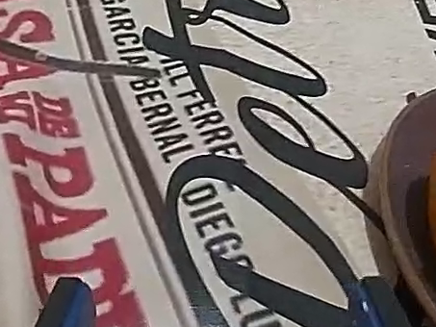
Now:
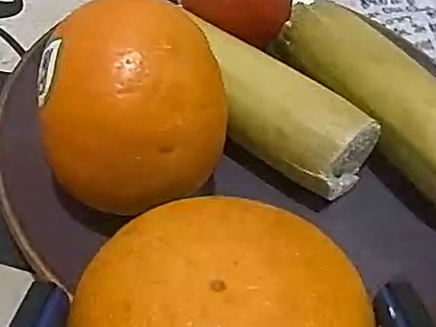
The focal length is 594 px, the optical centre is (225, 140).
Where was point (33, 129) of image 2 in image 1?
[420, 229]
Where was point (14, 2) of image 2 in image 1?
[317, 81]
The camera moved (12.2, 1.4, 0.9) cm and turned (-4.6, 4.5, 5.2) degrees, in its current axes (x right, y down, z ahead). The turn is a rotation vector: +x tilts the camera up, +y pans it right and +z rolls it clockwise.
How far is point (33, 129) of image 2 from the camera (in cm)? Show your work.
Match in image 1: (420, 229)
Lens distortion: too large to triangulate
Estimated depth ≈ 19.9 cm
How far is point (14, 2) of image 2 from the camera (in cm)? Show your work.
Match in image 1: (317, 81)
Lens distortion: too large to triangulate
Estimated depth ≈ 27.2 cm
